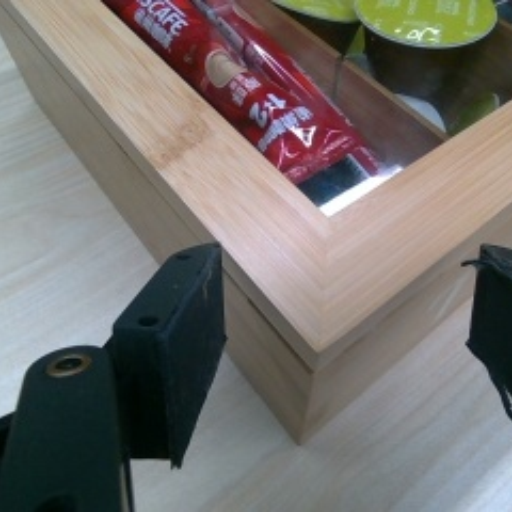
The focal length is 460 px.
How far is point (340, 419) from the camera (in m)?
0.17
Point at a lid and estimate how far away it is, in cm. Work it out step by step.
Position in the image: (429, 24)
Opposite edges: (363, 23), (496, 23)
Span in pixels = 496 − 363 = 133 px
Actual span ≈ 4.9 cm
Depth = focal length × actual span ÷ span in pixels = 460 × 4.9 ÷ 133 = 16.9 cm
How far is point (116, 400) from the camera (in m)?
0.06
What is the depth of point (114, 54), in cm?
13.7
